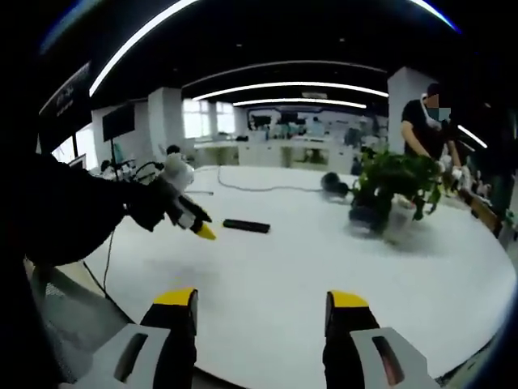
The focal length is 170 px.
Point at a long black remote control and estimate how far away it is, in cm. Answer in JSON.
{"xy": [238, 224], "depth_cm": 52.0}
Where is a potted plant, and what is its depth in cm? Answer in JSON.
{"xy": [398, 176], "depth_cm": 37.3}
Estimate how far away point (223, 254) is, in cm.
41.7
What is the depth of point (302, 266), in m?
0.372
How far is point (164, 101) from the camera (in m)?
2.990
